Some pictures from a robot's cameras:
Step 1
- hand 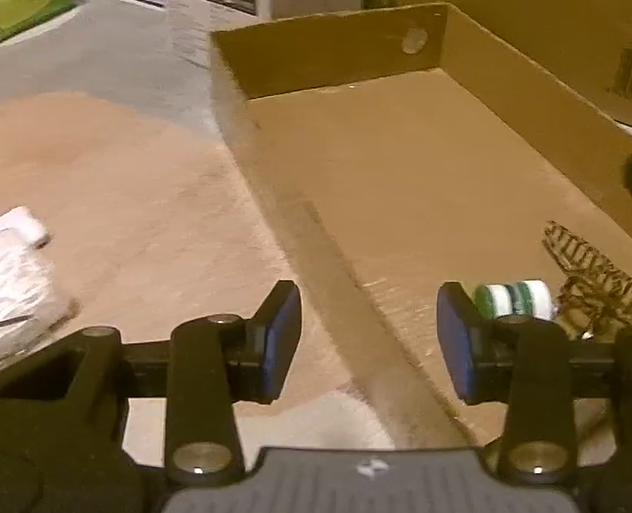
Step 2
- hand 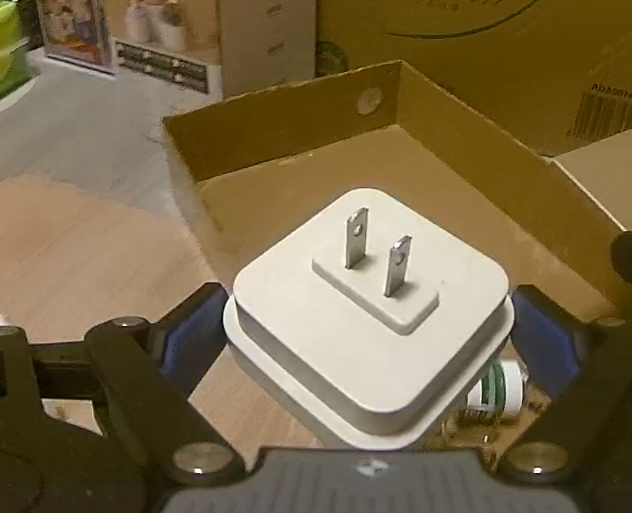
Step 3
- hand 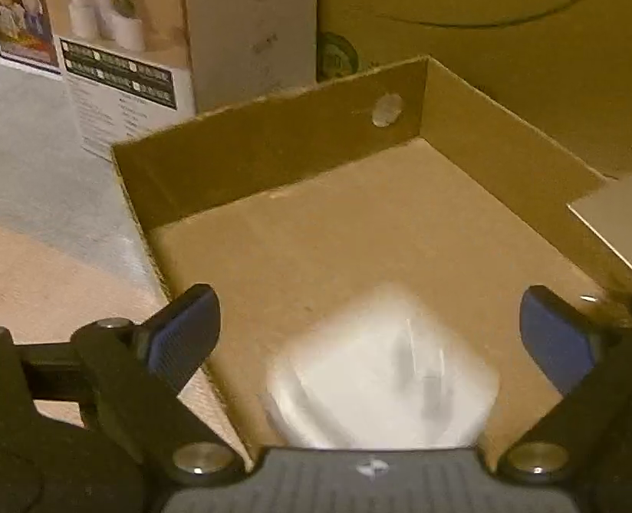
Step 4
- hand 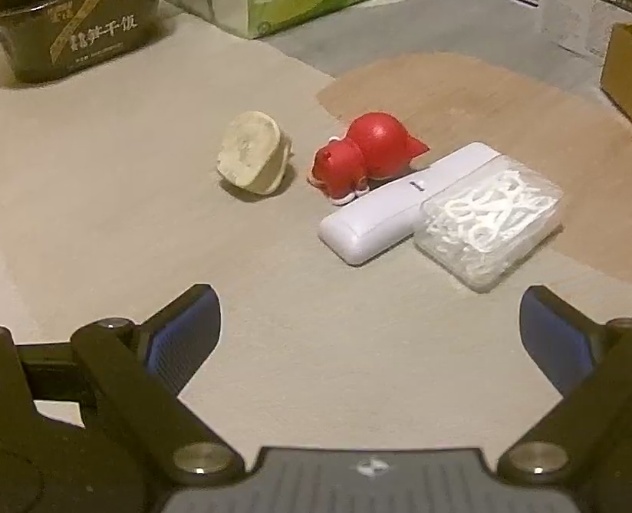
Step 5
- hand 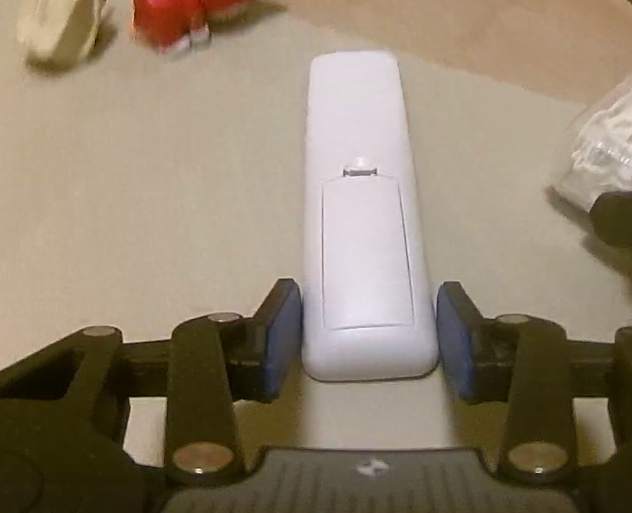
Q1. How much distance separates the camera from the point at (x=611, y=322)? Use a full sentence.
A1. From the lens, the point at (x=611, y=322) is about 16.6 centimetres away.

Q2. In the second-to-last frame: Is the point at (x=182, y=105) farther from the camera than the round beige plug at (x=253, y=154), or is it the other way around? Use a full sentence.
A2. Of the pair the point at (x=182, y=105) and the round beige plug at (x=253, y=154), the one farther out is the point at (x=182, y=105).

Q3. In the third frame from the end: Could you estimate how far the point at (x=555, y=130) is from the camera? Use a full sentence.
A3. The estimated depth of the point at (x=555, y=130) from the camera is 35.3 centimetres.

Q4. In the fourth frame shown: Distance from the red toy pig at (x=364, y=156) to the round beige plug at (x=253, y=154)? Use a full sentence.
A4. Going straight from the round beige plug at (x=253, y=154) to the red toy pig at (x=364, y=156) covers 7.0 centimetres.

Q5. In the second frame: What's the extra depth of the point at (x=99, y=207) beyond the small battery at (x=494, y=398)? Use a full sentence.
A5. The additional distance from the camera to the point at (x=99, y=207), beyond the small battery at (x=494, y=398), is 14.7 centimetres.

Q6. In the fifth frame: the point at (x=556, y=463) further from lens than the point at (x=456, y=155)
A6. Nope.

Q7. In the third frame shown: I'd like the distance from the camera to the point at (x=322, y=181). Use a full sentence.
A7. The depth of the point at (x=322, y=181) is 35.5 centimetres.

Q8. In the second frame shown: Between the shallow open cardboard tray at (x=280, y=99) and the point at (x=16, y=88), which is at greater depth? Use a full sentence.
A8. In terms of distance to the camera, between the shallow open cardboard tray at (x=280, y=99) and the point at (x=16, y=88) the larger belongs to the point at (x=16, y=88).

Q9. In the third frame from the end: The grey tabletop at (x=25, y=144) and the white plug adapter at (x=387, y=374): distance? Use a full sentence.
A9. As the crow flies, the grey tabletop at (x=25, y=144) to the white plug adapter at (x=387, y=374) is 32.7 centimetres.

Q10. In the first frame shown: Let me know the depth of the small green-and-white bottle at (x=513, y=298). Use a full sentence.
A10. In camera coordinates, the small green-and-white bottle at (x=513, y=298) has a depth of 26.3 centimetres.

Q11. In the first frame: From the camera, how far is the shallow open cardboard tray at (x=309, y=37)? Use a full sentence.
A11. The shallow open cardboard tray at (x=309, y=37) lies at roughly 40.7 centimetres from the camera.

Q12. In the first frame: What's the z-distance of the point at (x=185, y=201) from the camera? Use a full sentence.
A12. The distance from the camera to the point at (x=185, y=201) is 35.1 centimetres.

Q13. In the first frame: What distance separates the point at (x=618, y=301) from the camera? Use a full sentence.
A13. The z-distance from the camera to the point at (x=618, y=301) is 28.5 centimetres.

